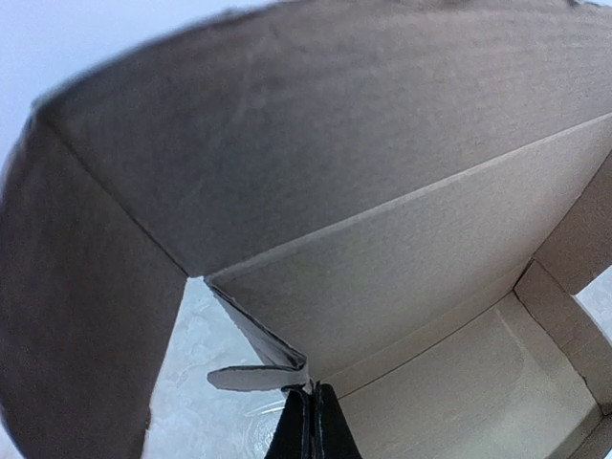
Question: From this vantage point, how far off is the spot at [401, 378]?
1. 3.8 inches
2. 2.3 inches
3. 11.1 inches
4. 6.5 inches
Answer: 3

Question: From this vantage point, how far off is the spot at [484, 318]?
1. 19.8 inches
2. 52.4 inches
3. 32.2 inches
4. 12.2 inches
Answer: 4

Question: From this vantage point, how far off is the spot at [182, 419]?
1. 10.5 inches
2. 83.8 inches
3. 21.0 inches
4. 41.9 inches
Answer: 1

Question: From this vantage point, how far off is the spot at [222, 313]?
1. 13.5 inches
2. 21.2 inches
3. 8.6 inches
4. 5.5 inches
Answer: 1

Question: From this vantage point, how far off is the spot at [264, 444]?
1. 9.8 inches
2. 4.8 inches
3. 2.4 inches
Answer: 1

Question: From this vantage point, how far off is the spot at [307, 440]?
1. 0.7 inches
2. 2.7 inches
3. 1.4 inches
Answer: 2

